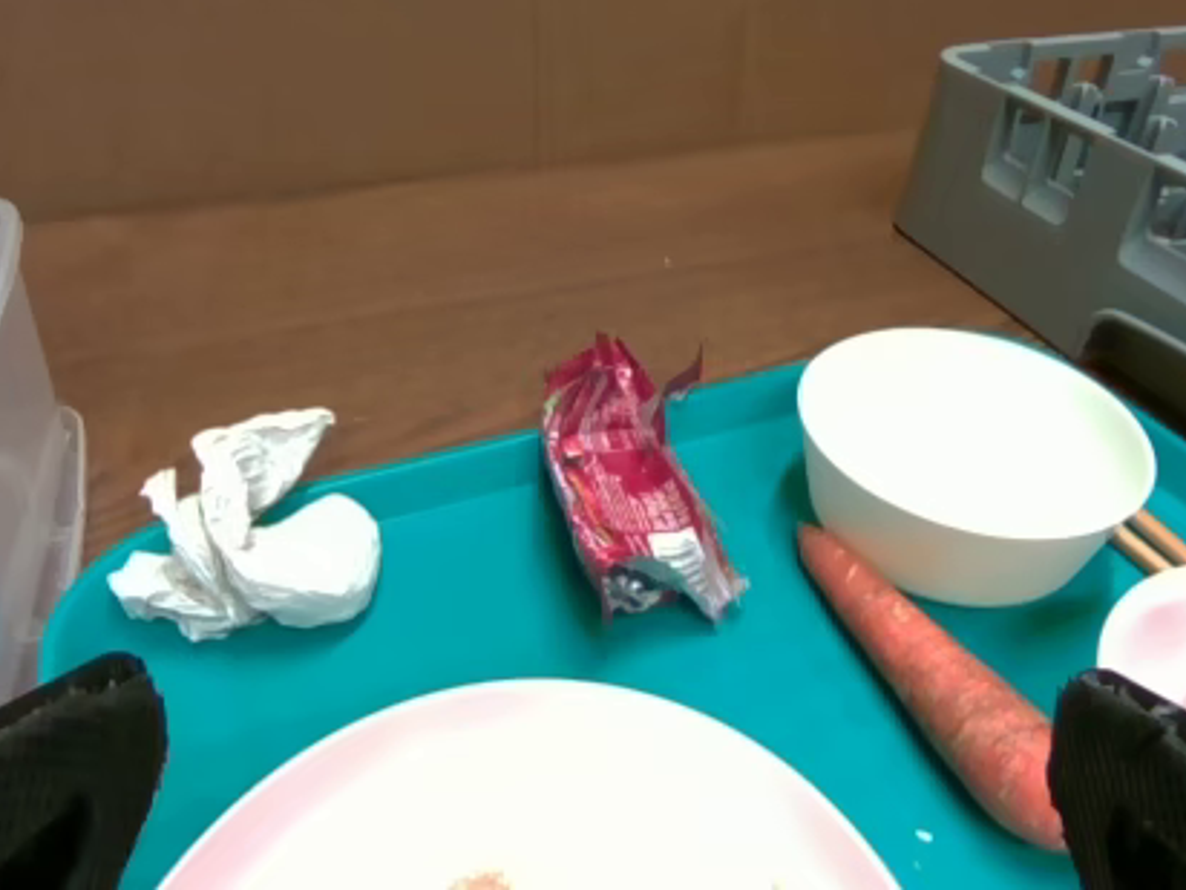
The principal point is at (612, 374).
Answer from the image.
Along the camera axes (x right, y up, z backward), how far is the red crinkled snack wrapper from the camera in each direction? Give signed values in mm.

(14, -59, -324)

